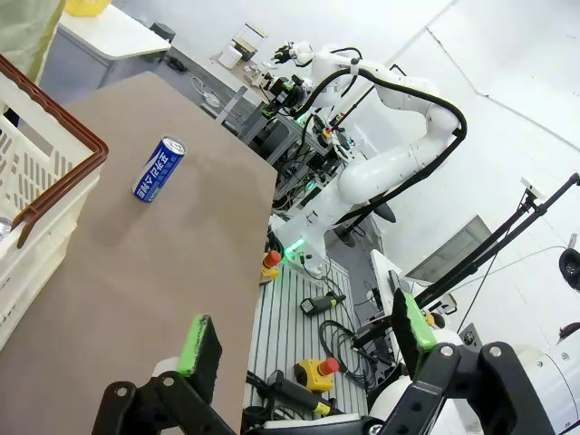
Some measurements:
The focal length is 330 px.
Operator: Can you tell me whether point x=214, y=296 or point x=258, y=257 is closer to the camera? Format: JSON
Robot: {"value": "point x=214, y=296"}
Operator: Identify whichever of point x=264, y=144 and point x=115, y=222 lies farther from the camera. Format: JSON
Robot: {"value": "point x=264, y=144"}
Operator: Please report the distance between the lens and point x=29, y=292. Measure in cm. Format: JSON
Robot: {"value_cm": 28.8}
